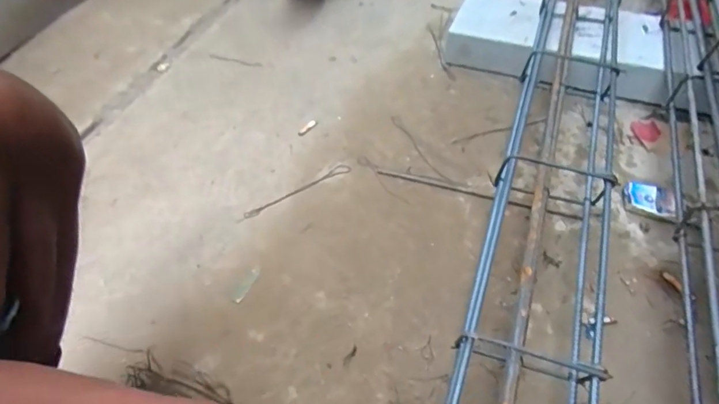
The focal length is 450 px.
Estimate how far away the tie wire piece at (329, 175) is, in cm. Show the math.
Edges: (243, 216), (349, 166)
Actual size ≈ 20.2 cm
Size in the image = √((349 − 243)² + (216 − 166)²) = 117 px
Depth = focal length × actual size ÷ size in the image = 450 × 20.2 ÷ 117 = 77.7 cm
